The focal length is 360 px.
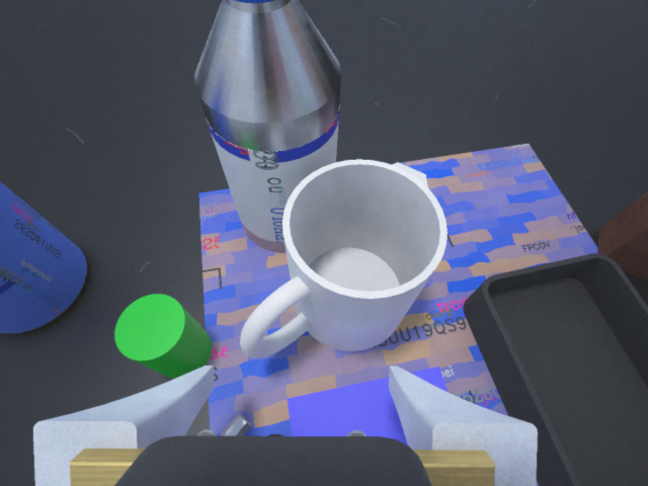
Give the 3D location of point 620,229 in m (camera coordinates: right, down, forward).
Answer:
(0.195, -0.009, 0.238)

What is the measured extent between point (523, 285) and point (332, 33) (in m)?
0.312

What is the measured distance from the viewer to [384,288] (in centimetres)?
23.3

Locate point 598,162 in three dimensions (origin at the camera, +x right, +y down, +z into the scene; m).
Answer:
(0.226, -0.066, 0.296)

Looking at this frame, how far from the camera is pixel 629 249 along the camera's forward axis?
0.229 meters

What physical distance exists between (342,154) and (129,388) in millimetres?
220

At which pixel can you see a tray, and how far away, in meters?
(570, 366), 0.212 meters

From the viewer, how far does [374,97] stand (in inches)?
13.04

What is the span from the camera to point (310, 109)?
0.501ft

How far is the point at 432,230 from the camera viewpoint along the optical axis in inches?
6.61

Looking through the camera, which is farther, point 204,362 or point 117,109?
point 117,109

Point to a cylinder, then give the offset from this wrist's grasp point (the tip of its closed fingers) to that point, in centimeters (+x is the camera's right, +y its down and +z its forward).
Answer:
(162, 336), offset (-6.6, -1.1, 2.2)

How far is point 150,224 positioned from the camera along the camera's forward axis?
0.260 metres

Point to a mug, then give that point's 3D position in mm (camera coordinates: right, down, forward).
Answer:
(351,249), at (19, 5, 247)

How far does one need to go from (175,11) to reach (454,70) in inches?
12.04

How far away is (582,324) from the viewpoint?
0.224 meters

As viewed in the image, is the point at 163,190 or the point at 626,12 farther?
the point at 626,12

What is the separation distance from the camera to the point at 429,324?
0.226 meters

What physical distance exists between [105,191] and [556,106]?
391mm

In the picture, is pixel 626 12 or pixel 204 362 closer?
pixel 204 362

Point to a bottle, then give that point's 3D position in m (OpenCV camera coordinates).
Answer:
(268,106), at (-0.022, -0.055, 0.147)
